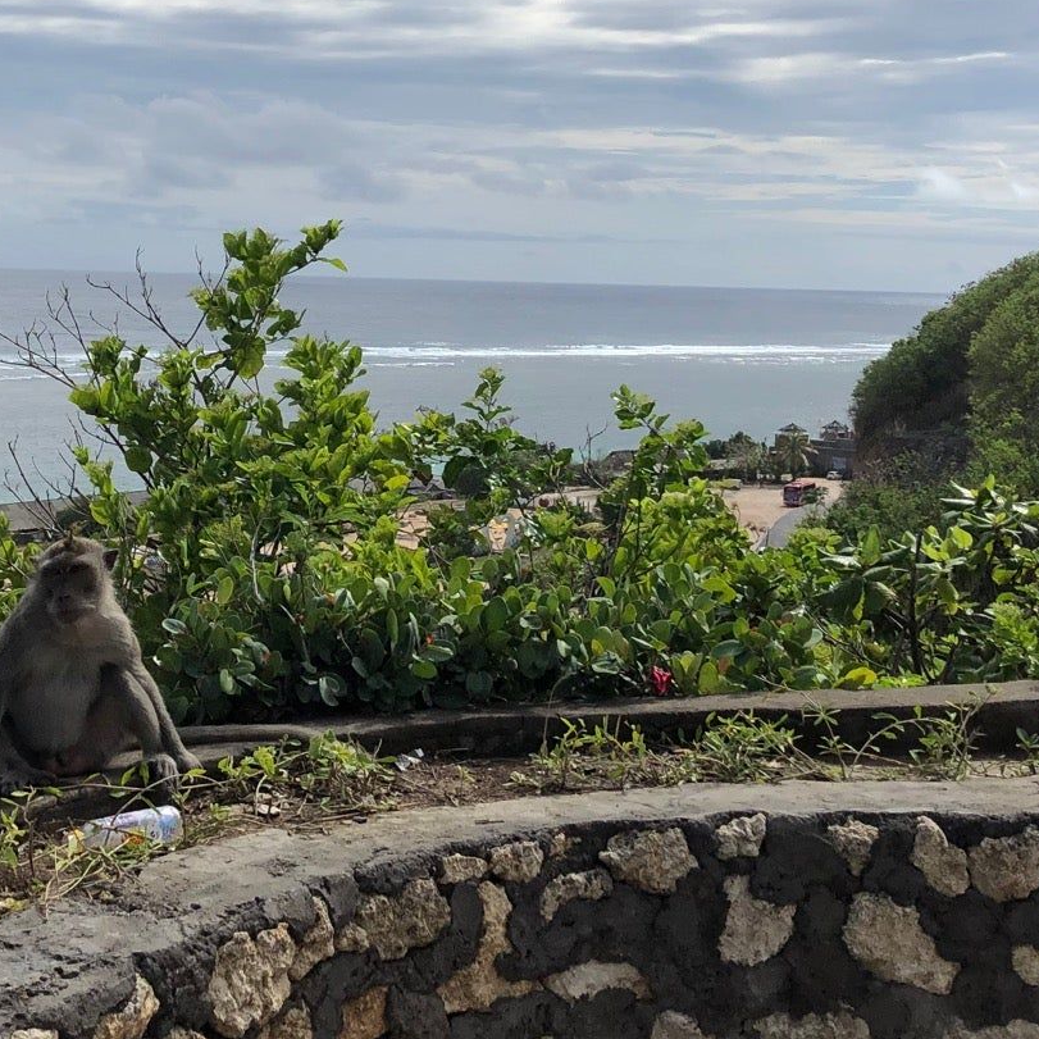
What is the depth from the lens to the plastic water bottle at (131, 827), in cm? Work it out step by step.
Edges: (78, 831), (183, 825)
Real size across the view ~ 24.1 cm
Apparent size = sqrt((183 - 78)**2 + (831 - 825)**2) = 105 px
Focal length ~ 1630 px
Distance from the camera = focal length * real size / apparent size = 1630 * 24.1 / 105 = 374.1 cm
